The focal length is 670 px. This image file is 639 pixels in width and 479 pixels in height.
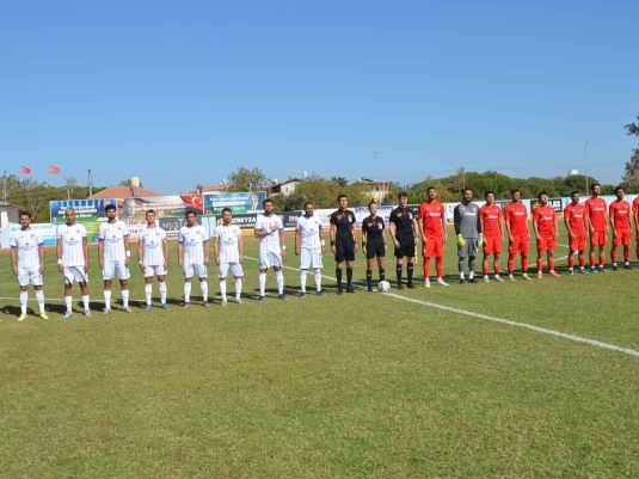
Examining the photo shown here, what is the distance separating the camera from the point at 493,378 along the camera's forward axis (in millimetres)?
6721

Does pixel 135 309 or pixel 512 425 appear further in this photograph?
pixel 135 309

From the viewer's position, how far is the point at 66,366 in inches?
326

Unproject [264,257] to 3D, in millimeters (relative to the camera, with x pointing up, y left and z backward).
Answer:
(-380, 1159, -14054)

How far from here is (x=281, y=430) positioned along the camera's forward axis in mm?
5426

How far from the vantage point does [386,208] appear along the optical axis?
50270mm

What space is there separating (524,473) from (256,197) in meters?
54.7

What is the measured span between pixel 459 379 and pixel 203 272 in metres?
7.76

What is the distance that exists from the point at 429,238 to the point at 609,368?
833cm

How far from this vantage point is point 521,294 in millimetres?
12797

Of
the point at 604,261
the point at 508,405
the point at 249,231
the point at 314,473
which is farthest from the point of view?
the point at 249,231

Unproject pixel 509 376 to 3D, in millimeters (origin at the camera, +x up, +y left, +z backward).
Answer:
(-1380, -1905, -6732)

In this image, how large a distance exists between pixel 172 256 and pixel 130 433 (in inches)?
971

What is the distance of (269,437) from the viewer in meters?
5.26

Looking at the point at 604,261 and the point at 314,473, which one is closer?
the point at 314,473

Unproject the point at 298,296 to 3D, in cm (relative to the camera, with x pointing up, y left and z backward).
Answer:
(-120, 45, -1399)

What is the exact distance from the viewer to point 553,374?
6.75m

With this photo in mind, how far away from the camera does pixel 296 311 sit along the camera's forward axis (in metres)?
11.9

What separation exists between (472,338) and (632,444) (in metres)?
3.96

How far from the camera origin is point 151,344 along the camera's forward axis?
371 inches

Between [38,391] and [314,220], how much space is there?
7993mm

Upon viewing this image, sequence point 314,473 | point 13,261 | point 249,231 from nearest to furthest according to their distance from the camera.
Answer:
point 314,473, point 13,261, point 249,231

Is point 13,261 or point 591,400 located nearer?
point 591,400
